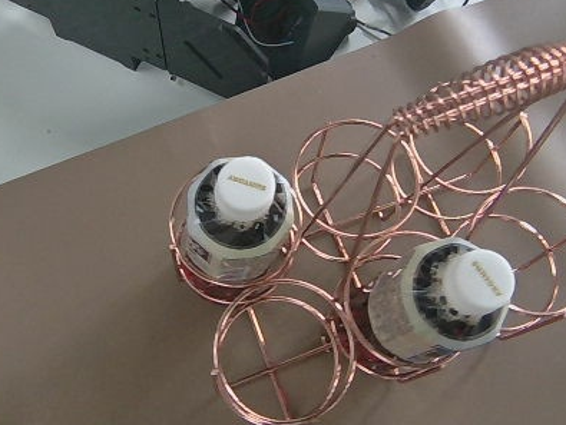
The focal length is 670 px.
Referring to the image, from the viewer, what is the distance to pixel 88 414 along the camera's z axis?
486 mm

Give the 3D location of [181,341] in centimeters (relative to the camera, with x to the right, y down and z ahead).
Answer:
(-7.7, 9.7, 50.9)

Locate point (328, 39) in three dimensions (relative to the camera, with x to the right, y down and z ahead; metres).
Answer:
(0.043, -0.163, 0.618)

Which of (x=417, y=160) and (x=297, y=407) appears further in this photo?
(x=417, y=160)

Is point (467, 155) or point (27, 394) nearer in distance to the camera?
point (27, 394)

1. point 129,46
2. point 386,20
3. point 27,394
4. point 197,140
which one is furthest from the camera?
point 386,20

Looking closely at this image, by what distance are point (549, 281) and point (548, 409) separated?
10.0 centimetres

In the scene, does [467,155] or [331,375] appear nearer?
[331,375]

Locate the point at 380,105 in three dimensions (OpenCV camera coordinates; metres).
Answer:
(0.086, -0.095, 0.590)

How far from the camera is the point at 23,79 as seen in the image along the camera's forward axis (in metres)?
0.675

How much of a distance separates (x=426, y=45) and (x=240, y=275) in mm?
333

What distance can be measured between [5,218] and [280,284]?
8.85 inches

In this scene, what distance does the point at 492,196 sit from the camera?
1.853 feet

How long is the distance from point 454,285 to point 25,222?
1.148 feet

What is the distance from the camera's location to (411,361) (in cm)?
39.5

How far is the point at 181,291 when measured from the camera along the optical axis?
0.520 m

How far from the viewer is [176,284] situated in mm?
522

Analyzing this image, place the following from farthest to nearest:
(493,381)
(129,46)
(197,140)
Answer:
(129,46), (197,140), (493,381)

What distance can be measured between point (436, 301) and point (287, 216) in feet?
0.286

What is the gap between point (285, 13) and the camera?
617 millimetres

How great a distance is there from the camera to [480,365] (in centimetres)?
52.8

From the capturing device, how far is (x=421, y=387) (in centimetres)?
51.9
